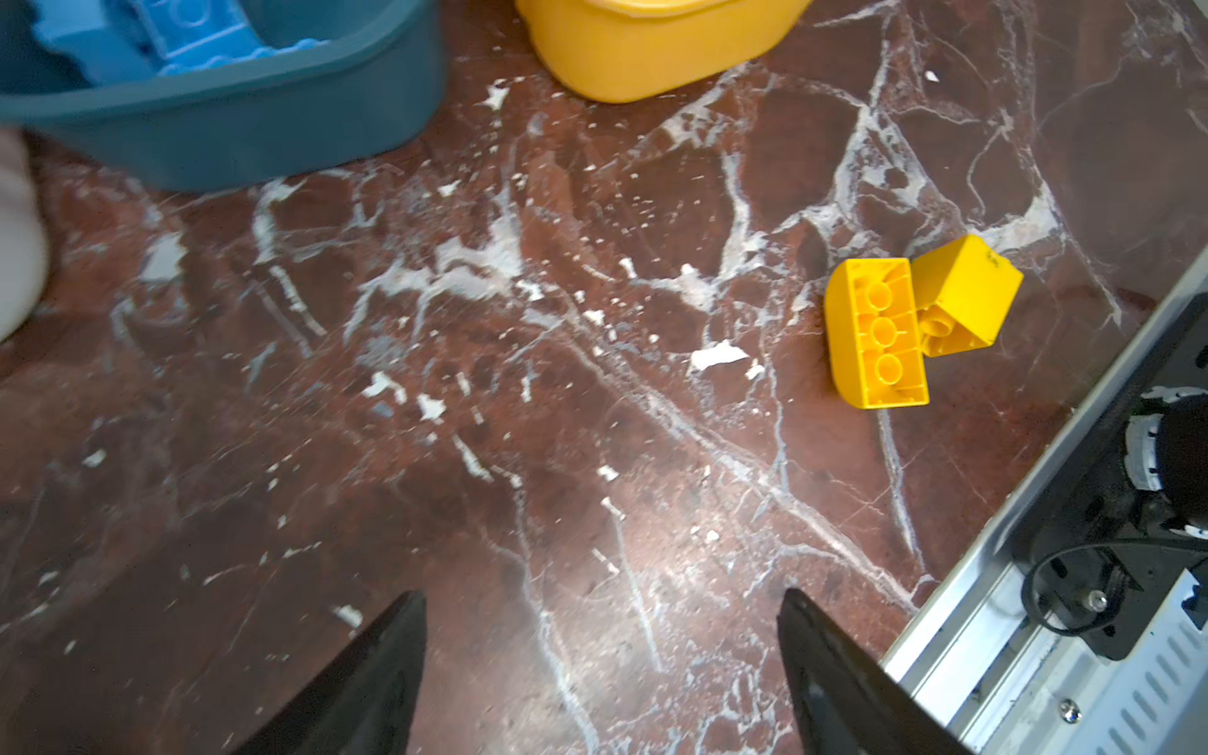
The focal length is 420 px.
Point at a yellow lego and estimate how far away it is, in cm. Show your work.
Position in the image: (878, 373)
Opposite edges: (862, 259), (883, 407)
Apparent span = sqrt((883 - 862)^2 + (407 - 259)^2) = 149 px
Real span ≈ 6.4 cm
Depth = focal length * real span / apparent span = 420 * 6.4 / 149 = 18.0 cm
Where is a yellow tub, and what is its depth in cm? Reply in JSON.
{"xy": [623, 51], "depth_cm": 16.8}
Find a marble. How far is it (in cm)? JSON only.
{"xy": [455, 368], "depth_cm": 18.7}
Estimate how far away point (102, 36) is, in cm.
15.4
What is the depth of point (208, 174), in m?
0.16
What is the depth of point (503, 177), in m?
0.20
